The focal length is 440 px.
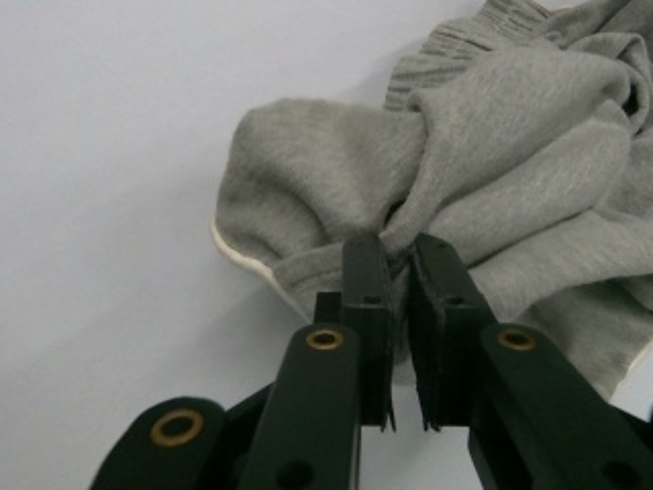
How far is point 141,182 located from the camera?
0.660ft

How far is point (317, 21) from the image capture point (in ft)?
0.909

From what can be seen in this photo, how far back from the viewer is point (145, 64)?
9.32 inches

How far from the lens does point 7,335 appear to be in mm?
162

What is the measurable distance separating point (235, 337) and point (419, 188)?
9.4 cm

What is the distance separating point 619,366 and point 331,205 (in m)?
0.112

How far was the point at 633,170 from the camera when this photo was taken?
18.6cm

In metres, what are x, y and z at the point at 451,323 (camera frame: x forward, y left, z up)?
(0.077, -0.022, -0.014)

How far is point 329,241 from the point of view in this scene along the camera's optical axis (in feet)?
0.443

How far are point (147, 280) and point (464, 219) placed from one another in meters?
0.124

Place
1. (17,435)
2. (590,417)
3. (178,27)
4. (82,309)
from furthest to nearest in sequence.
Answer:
(178,27)
(82,309)
(17,435)
(590,417)

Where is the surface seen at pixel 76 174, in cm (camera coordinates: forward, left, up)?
(19.8, 10.9, 3.1)

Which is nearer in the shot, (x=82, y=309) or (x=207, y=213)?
(x=82, y=309)

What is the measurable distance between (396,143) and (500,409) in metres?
0.090

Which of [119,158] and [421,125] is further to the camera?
[119,158]

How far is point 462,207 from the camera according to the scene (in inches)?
5.19

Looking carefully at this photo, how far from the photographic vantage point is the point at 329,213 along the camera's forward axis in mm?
127

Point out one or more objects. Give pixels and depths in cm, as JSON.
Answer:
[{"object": "grey cloth", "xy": [519, 174], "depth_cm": 14.0}]
